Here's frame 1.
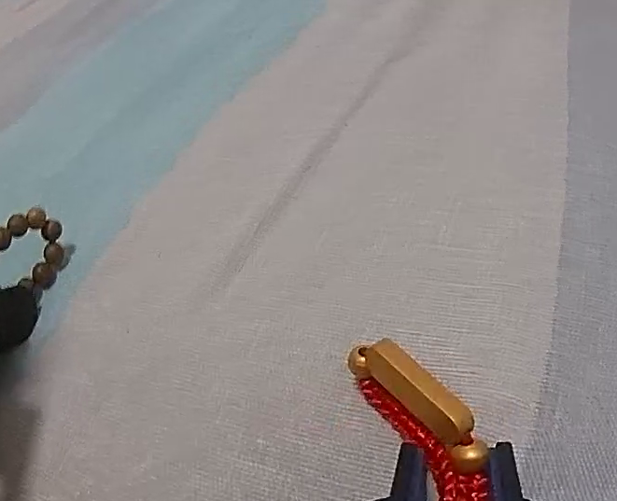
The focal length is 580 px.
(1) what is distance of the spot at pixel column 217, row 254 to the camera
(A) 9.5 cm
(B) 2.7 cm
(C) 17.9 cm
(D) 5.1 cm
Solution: (C)
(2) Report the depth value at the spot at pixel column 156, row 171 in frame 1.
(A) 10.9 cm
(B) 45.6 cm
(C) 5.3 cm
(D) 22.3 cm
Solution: (D)
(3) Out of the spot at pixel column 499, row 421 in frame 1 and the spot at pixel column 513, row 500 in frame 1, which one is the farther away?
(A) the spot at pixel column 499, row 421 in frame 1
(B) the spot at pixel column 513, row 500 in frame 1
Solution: (A)
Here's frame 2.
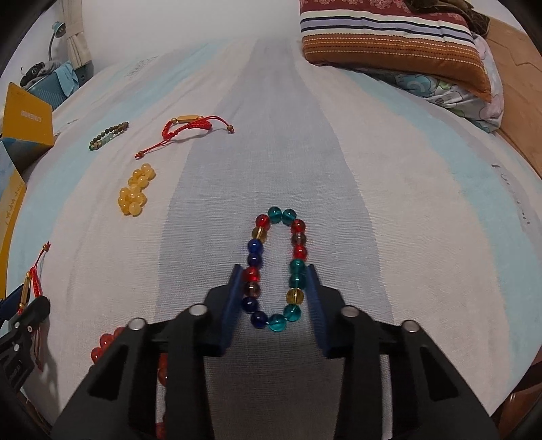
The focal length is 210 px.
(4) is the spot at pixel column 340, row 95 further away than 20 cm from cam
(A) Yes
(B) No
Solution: (A)
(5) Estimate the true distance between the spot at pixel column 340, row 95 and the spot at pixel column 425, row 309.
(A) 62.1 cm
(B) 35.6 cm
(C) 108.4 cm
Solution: (B)
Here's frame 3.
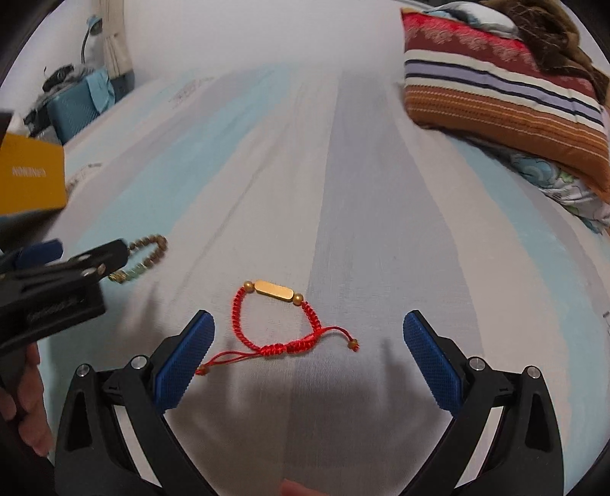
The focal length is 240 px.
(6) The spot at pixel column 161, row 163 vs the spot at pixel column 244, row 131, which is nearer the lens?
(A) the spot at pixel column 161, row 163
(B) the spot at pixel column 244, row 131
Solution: (A)
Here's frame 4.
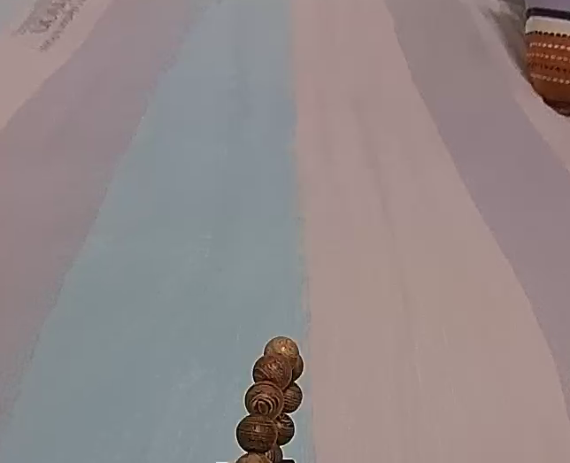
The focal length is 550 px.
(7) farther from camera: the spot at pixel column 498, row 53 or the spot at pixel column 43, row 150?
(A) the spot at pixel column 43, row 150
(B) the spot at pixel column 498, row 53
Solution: (B)
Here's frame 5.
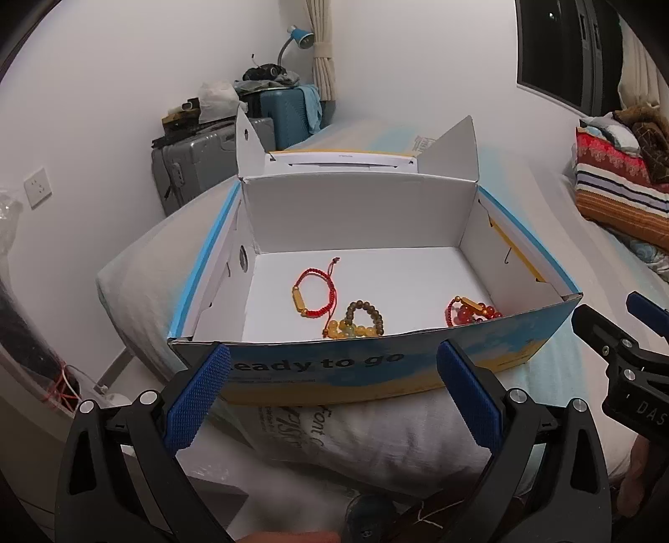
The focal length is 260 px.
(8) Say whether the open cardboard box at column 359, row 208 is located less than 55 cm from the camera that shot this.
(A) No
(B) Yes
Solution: (B)
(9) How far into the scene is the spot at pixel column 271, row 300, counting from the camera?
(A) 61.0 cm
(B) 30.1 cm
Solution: (B)
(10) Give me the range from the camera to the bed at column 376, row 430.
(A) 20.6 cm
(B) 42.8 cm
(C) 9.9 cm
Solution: (A)
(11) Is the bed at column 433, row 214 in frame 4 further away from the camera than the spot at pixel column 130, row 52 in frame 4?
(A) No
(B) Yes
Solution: (A)
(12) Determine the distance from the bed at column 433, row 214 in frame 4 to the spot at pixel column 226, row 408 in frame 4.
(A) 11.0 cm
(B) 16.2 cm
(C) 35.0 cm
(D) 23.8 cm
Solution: (D)
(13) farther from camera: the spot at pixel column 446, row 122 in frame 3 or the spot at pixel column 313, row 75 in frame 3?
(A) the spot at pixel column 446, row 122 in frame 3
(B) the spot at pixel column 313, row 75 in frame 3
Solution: (B)
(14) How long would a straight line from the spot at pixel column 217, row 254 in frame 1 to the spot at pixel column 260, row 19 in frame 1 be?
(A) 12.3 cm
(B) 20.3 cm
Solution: (B)
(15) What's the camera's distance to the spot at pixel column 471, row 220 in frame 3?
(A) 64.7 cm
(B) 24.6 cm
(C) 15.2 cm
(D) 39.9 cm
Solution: (B)
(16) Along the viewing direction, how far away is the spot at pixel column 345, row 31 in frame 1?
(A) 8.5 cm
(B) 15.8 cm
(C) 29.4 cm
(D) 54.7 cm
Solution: (C)
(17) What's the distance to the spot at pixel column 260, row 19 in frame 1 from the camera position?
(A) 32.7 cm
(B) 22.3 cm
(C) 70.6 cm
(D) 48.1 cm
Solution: (A)
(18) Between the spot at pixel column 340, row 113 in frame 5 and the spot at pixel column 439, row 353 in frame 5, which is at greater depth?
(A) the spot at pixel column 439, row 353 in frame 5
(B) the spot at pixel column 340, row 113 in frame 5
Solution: (B)
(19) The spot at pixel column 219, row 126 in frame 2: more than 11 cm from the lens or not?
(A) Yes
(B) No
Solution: (A)
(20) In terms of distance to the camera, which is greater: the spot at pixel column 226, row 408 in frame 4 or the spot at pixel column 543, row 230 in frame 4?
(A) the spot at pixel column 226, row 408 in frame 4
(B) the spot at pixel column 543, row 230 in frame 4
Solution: (B)
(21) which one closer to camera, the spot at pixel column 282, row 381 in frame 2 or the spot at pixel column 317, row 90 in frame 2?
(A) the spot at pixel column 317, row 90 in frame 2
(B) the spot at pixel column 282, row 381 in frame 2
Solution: (B)
